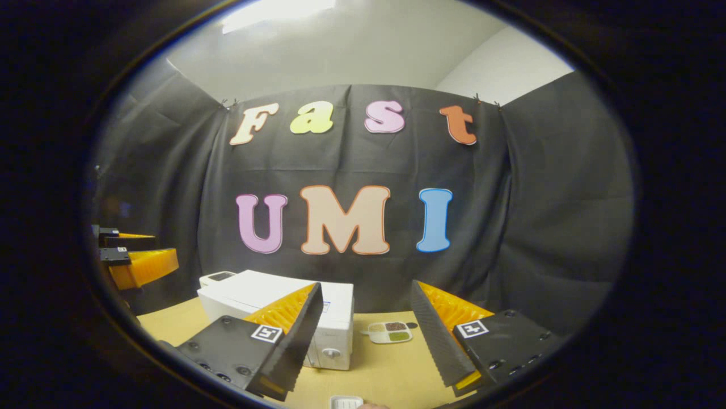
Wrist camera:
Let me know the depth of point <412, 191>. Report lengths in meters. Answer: 0.745 meters
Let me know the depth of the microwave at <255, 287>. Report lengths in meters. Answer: 0.430 meters
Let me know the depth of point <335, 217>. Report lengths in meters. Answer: 0.739 meters
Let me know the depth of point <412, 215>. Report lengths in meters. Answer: 0.745 meters
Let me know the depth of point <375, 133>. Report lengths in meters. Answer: 0.757 meters
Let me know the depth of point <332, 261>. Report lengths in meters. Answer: 0.735 meters
